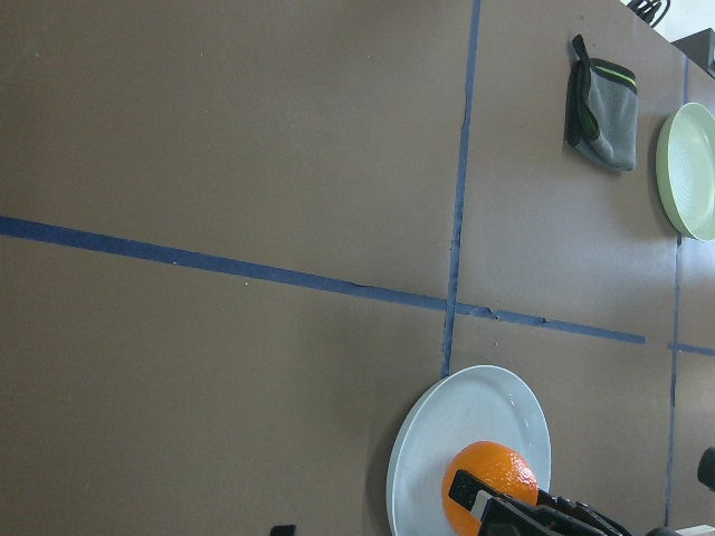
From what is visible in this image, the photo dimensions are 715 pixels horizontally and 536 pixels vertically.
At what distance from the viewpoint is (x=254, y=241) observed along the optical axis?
35.2 cm

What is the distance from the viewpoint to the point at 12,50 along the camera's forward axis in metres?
0.279

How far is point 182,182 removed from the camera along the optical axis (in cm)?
32.7

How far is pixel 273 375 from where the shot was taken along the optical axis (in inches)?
14.02

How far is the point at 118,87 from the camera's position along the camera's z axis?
1.011 ft

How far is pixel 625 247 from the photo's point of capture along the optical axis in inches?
24.16

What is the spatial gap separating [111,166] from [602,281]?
0.509 meters

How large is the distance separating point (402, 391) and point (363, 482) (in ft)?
0.247

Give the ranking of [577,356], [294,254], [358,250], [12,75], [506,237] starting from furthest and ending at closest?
[577,356] → [506,237] → [358,250] → [294,254] → [12,75]

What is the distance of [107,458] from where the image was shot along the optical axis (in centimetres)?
29.7

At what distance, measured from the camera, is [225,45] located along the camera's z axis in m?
0.346

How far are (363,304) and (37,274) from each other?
0.216m

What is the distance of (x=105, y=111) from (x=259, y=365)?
7.23 inches

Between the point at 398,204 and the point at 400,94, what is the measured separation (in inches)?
3.64

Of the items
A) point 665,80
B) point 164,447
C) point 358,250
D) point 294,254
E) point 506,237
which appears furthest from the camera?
point 665,80

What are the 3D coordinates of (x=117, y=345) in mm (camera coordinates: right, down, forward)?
(-140, 43, 302)

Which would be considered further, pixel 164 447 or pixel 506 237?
pixel 506 237

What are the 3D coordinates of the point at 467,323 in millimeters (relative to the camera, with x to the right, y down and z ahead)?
(97, 46, 463)

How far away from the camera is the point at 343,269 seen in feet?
1.285

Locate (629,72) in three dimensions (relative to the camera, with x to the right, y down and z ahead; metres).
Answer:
(0.319, -0.235, 0.610)

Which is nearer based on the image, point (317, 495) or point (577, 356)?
point (317, 495)

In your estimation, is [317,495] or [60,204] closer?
[60,204]
